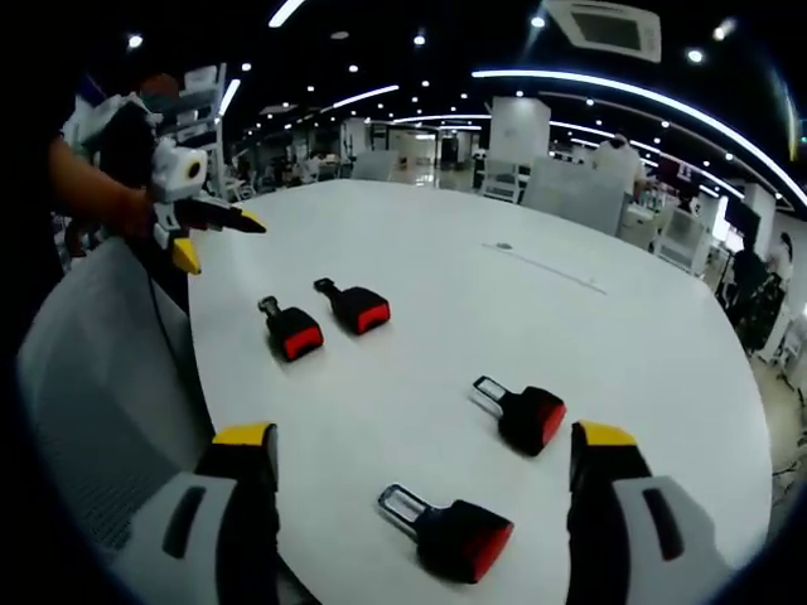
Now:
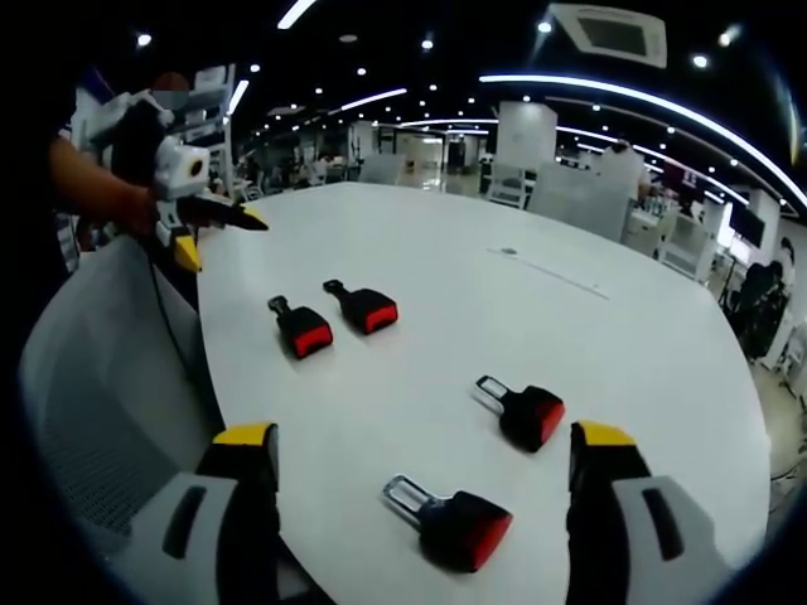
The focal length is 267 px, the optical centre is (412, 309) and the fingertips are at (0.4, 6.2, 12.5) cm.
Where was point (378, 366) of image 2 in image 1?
[371, 367]
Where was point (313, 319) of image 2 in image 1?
[303, 320]
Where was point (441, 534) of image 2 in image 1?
[439, 544]
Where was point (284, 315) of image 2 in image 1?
[274, 317]
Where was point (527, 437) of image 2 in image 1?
[528, 441]
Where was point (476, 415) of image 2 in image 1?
[473, 418]
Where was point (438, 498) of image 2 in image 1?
[435, 507]
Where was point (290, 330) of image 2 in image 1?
[280, 332]
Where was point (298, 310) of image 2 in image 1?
[287, 311]
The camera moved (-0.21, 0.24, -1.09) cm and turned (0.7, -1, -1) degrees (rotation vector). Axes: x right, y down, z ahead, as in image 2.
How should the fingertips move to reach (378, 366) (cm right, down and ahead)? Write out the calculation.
Match in image 1: (371, 367)
Lens distortion: small
Without the rotation = (371, 367) rotated by (-0.7, 1, 1) degrees = (375, 370)
Disparity in y = 370 - 366 = 4 px, too small to triangulate
Depth: about 27.7 cm
Right of the camera = (x - centre x) * depth / focal length = (378 - 412) * 27.7 / 267 = -3.5 cm
Down from the camera = (y - centre y) * depth / focal length = (366 - 309) * 27.7 / 267 = 5.9 cm
Offset = (right, down, depth) - fingertips = (-3.5, 5.9, 27.7) - (0.4, 6.2, 12.5) = (-3.9, -0.3, 15.2) cm
Between the fingers? no
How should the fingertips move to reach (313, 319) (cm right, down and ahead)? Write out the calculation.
Match in image 1: (303, 320)
Lens distortion: small
Without the rotation = (303, 320) rotated by (-0.7, 1, 1) degrees = (308, 321)
Disparity in x = 308 - 313 = -5 px, too small to triangulate
Depth: about 29.0 cm
Right of the camera: about -11.3 cm
Down from the camera: about 1.1 cm
Offset = (right, down, depth) - fingertips = (-11.3, 1.1, 29.0) - (0.4, 6.2, 12.5) = (-11.7, -5.1, 16.5) cm
Between the fingers? no
